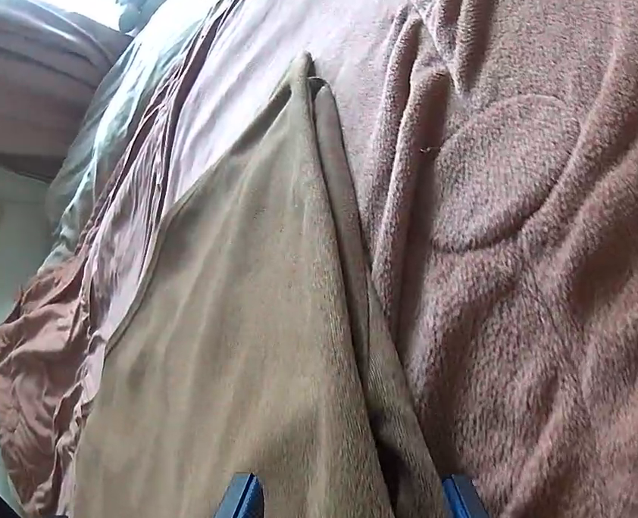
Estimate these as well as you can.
Q1. For my depth test, please say which of the spot at column 40, row 157 and the spot at column 63, row 61 is the farther object. Return JSON.
A1. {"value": "spot at column 40, row 157"}

Q2. How much distance separates the camera from the spot at column 48, row 55 (m)? Return JSON.
A2. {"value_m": 1.29}

Q3. How far into the scene is the spot at column 2, row 219, counting from the camera (m)? Return JSON.
A3. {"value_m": 1.51}

Q4. Tell me the distance from the camera to the spot at column 49, row 490. Report lengths in m. Return JSON.
A4. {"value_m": 0.82}

